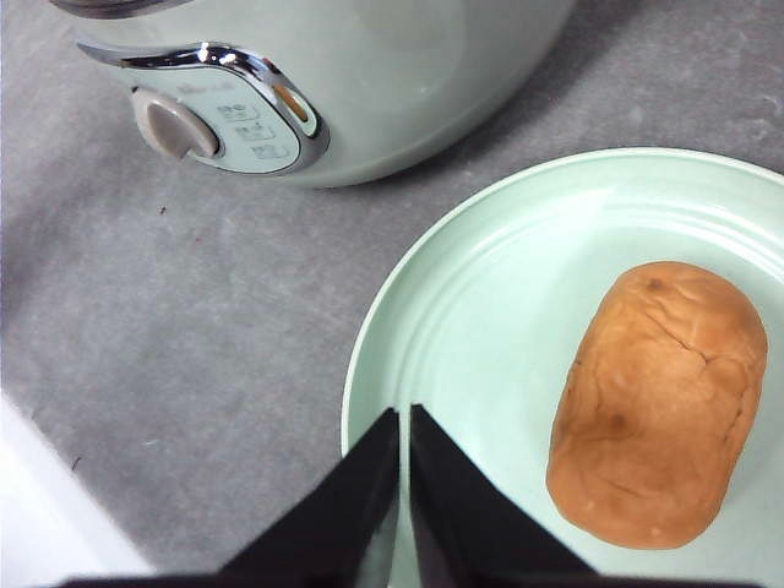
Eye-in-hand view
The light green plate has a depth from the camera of 24 cm.
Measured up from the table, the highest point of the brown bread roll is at 6 cm.
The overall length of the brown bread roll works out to 9 cm.
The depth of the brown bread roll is 16 cm.
